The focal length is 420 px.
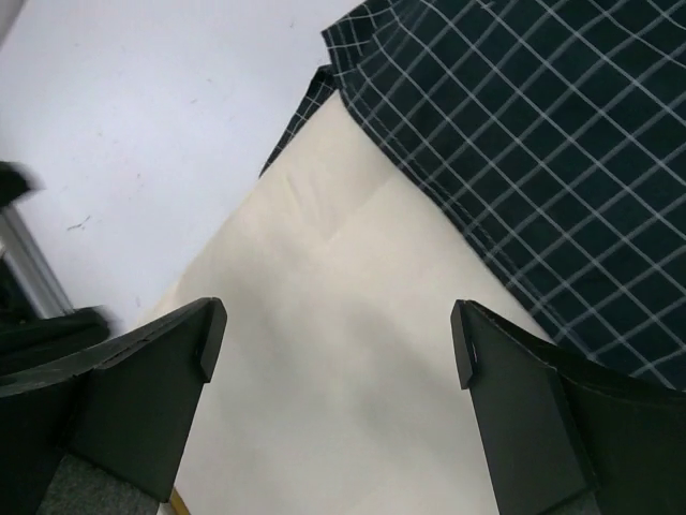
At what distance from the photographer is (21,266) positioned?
0.51 meters

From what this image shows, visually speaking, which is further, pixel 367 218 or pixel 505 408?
pixel 367 218

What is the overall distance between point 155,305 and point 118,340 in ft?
1.17

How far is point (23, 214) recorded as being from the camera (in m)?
0.52

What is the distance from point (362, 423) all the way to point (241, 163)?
0.25 m

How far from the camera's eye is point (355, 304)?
11.62 inches

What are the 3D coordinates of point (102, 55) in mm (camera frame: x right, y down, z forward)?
(-275, -221, 460)

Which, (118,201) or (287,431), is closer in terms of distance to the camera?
(287,431)

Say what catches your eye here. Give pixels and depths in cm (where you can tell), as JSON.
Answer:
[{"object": "pillowcase", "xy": [536, 140]}, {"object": "pillow", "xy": [322, 354], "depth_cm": 30.9}]

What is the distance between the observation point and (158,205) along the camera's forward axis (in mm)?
428

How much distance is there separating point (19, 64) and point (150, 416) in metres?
0.62

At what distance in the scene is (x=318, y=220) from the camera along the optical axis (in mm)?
305

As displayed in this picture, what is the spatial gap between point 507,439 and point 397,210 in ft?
0.63

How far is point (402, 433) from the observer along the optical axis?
28.3 centimetres

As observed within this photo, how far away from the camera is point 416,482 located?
0.913 ft

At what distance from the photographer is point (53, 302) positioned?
488 millimetres

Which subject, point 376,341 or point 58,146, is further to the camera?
point 58,146

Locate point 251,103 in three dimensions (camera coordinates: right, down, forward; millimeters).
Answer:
(-90, -138, 382)
